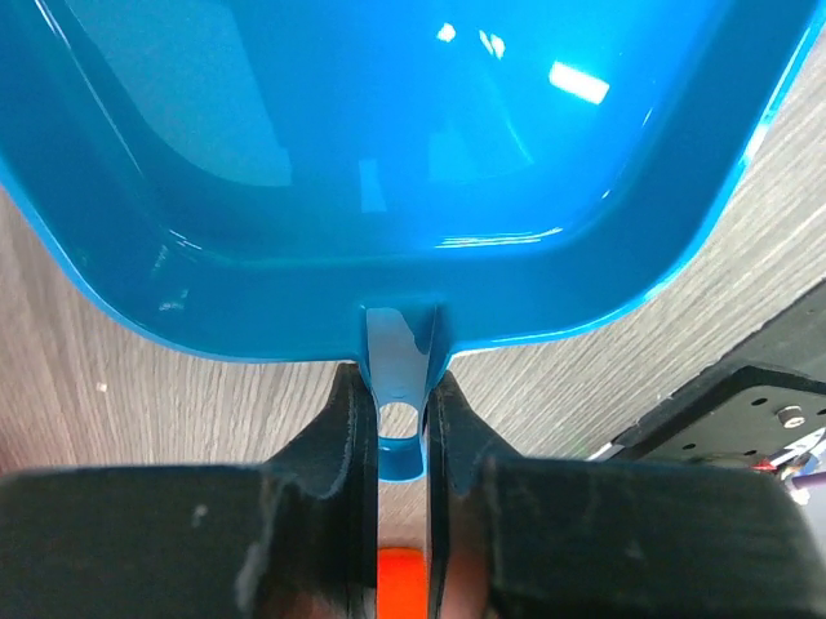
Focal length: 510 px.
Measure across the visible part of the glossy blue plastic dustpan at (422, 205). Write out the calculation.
Physical size ≈ 12.5 cm
Opposite edges: (18, 205), (723, 205)
Size in the image = 723 − 18 = 705 px
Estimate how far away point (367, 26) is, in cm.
8.9
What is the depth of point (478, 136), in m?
0.106
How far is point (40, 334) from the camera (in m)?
0.149
